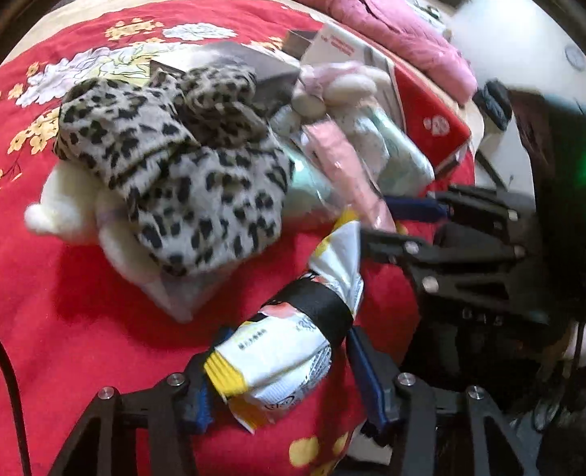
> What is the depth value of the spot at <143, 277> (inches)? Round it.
3
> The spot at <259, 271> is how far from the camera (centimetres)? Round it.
13
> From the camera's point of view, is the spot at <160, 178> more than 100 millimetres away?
no
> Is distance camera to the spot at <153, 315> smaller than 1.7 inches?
no
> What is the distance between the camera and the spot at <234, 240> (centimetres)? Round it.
8
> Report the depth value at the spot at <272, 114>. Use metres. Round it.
0.15
